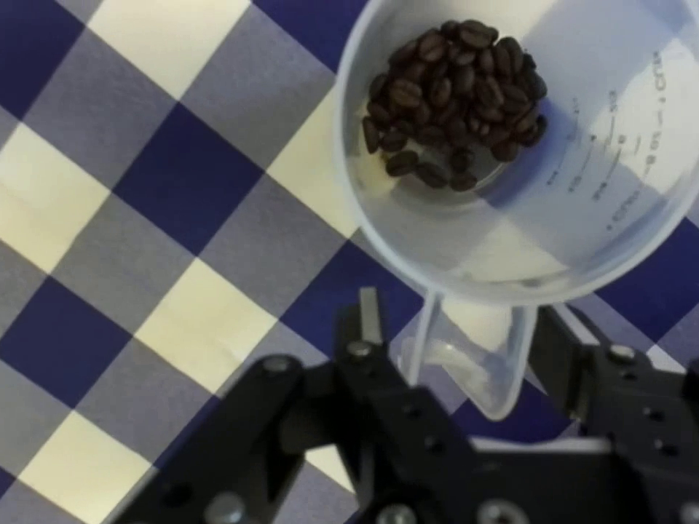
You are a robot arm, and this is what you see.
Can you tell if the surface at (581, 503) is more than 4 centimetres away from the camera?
yes

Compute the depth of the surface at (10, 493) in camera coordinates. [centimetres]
22.7

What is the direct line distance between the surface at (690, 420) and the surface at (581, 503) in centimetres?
3.0

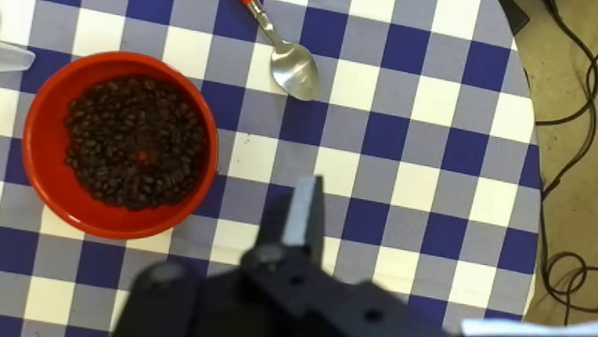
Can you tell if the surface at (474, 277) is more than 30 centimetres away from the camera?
yes

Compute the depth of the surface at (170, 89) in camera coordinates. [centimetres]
52.7

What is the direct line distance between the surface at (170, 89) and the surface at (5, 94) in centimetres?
15.8

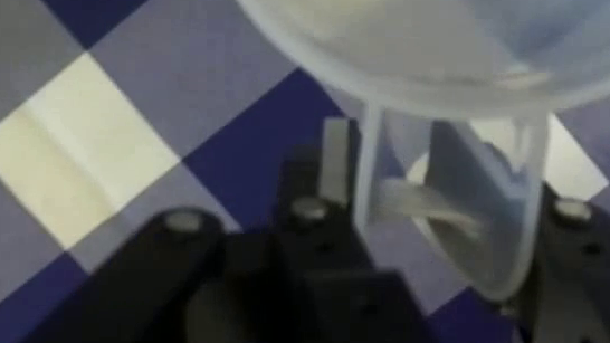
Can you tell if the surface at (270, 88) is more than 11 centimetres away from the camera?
yes

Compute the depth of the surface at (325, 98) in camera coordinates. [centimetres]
22.4

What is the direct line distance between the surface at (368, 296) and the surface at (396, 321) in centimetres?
0.6

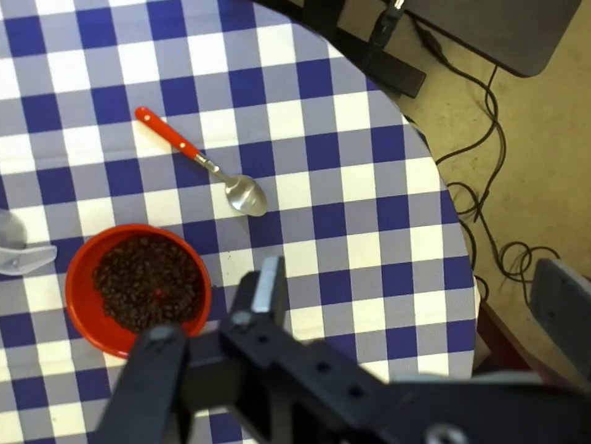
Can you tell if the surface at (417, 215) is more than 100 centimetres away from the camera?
no

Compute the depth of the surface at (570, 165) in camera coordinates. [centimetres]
133.7

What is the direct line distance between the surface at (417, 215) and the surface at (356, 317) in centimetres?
15.5

